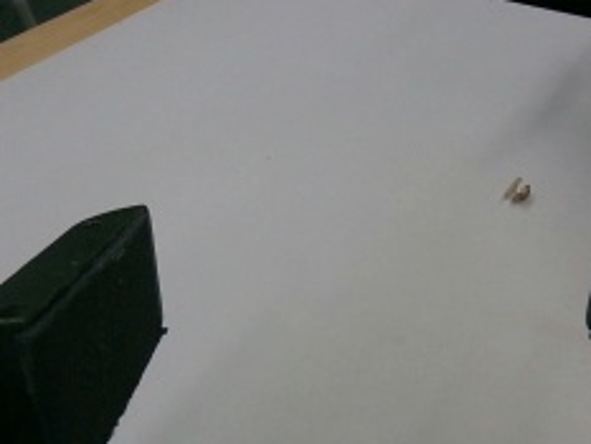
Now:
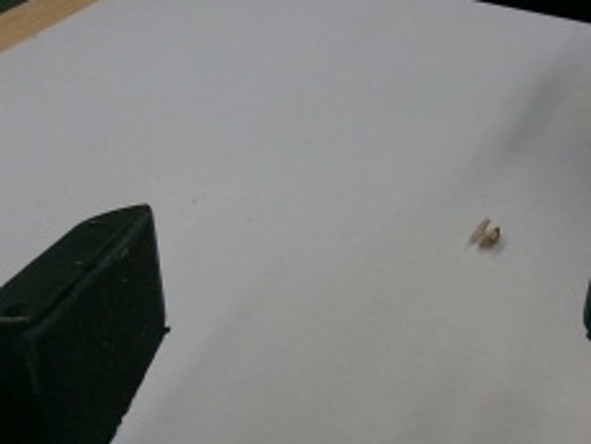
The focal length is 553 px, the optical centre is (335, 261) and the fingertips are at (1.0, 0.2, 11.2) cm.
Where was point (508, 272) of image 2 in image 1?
[534, 226]
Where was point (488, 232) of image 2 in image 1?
[519, 189]
